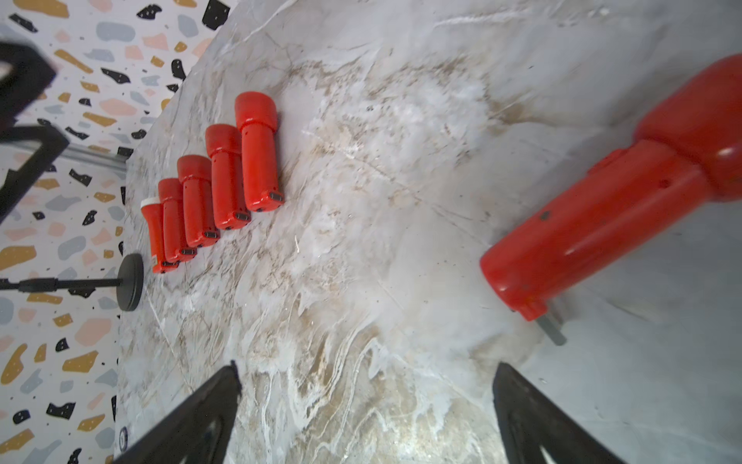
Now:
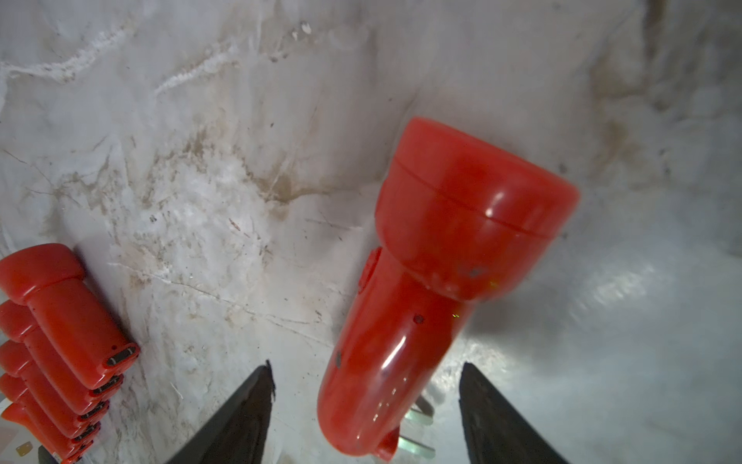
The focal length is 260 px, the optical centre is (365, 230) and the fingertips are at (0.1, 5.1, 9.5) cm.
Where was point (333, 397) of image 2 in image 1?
[522, 243]
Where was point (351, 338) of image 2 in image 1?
[575, 198]
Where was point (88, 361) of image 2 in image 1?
[258, 185]
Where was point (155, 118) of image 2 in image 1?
[422, 41]
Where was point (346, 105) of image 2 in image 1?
[610, 68]
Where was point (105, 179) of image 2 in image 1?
[345, 71]
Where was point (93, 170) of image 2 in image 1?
[338, 63]
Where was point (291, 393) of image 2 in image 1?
[416, 274]
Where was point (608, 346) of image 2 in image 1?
out of view
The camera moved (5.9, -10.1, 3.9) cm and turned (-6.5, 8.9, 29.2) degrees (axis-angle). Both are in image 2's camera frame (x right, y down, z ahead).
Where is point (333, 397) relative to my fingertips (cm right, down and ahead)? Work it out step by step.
Match in image 1: (522, 243)
Lens distortion: small
Corrected for the turn = (522, 243) rotated by (6.5, -8.9, -29.2) degrees = (455, 151)
Shift in y = 151 - 397 = -246 px
Pixels from centre = 151 - 230 = -79 px
Depth = (focal length * move down - pixels from centre * move ahead) / shift = (260 * (-10.1) - (-79) * 3.9) / (-246) = (-2626 - (-308.1)) / (-246) = -2317.9 / (-246) = 9.4 cm
Right of the camera ~ -1.2 cm
Down from the camera ~ 5.7 cm
From the fingertips = (right, down, depth) - fingertips = (-1.2, 5.7, 9.4) - (0.1, 5.1, 9.5) = (-1.3, 0.6, -0.1) cm
Between the fingers? yes
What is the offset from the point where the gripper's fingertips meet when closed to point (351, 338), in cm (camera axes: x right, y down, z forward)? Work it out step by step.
Match in image 1: (575, 198)
Lens distortion: small
Corrected for the turn = (575, 198) rotated by (6.5, -8.9, -29.2) degrees = (478, 89)
Shift in y = 89 - 338 = -249 px
Pixels from centre = 89 - 230 = -141 px
Depth = (focal length * move down - pixels from centre * move ahead) / shift = (260 * (-10.1) - (-141) * 3.9) / (-249) = (-2626 - (-549.9)) / (-249) = -2076.1 / (-249) = 8.3 cm
Right of the camera ~ -0.4 cm
Down from the camera ~ 3.2 cm
From the fingertips = (right, down, depth) - fingertips = (-0.4, 3.2, 8.3) - (0.1, 5.1, 9.5) = (-0.5, -1.9, -1.2) cm
Between the fingers? no
